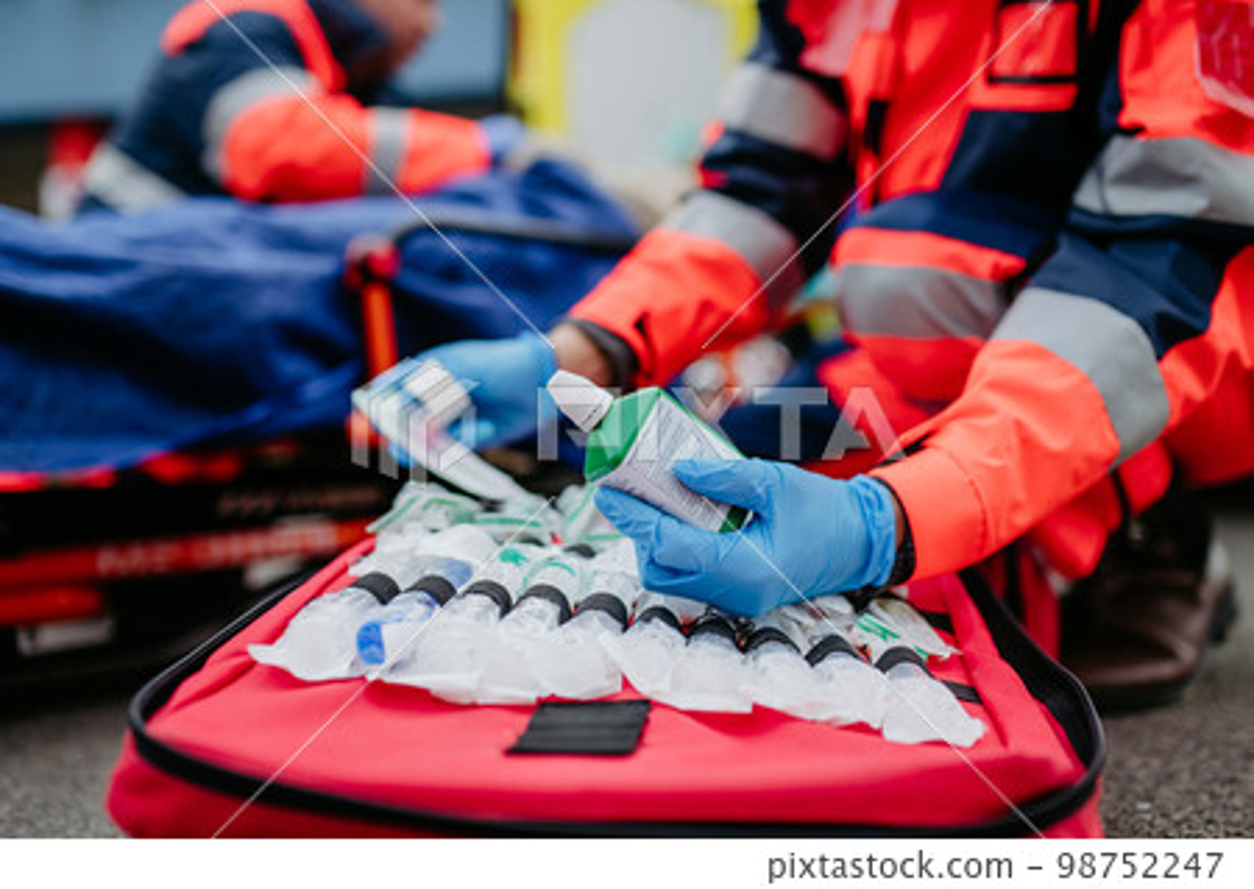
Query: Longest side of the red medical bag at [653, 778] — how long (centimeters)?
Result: 44.3cm
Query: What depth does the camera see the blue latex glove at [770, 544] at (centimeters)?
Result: 68.0cm
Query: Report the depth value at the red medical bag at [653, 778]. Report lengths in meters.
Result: 0.586m
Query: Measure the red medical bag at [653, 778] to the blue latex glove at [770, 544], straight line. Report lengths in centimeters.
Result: 14.9cm
